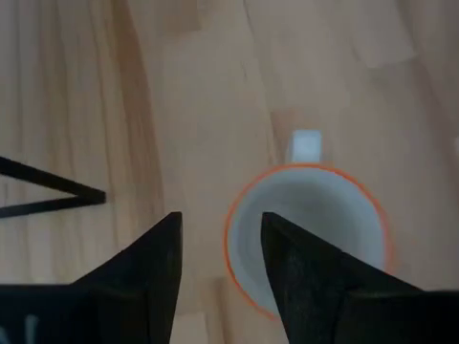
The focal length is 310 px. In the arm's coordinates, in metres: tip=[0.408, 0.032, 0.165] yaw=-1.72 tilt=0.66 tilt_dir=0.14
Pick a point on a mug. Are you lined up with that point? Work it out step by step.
Mug: at (306, 182)
Spot straight below the gripper: (252, 249)
Offset right in the picture ≈ 0.037 m
Offset up in the picture ≈ 0.033 m
Picture right, in the arm's axes = (cos(yaw), sin(yaw)) = (cos(-1.72), sin(-1.72)) = (-0.149, -0.989)
Picture up, in the arm's axes = (-sin(yaw), cos(yaw)) = (0.989, -0.149)
Move = offset right × picture right + offset up × picture up = 0.037 × (-0.149, -0.989) + 0.033 × (0.989, -0.149) = (0.027, -0.042) m
Goal = tip + move = (0.408, 0.032) + (0.027, -0.042) = (0.435, -0.010) m
Length of the move = √(0.027² + (-0.042)²) = 0.050 m
Lined up (within 0.02 m)? 0.050 ≥ 0.02, so no
